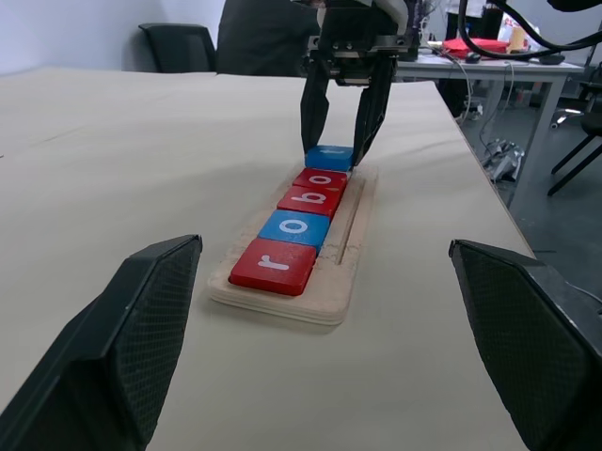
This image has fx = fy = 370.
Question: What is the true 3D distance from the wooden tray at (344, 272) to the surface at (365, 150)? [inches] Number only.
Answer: 4.9

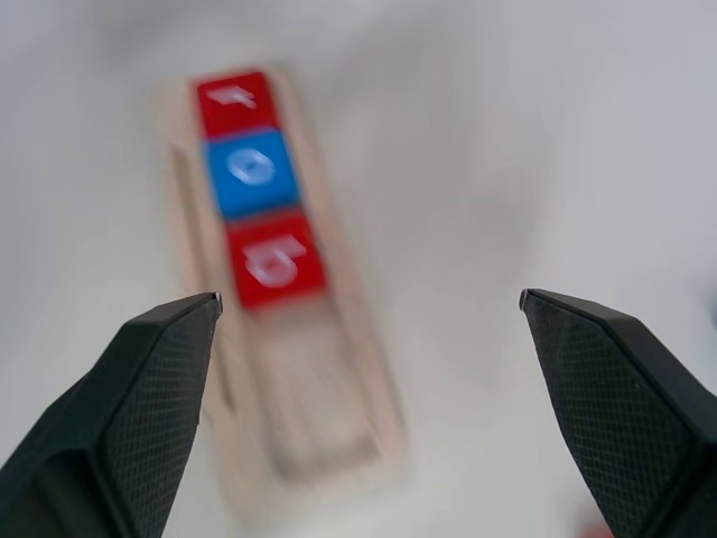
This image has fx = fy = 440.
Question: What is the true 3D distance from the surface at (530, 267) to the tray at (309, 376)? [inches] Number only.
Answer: 3.5

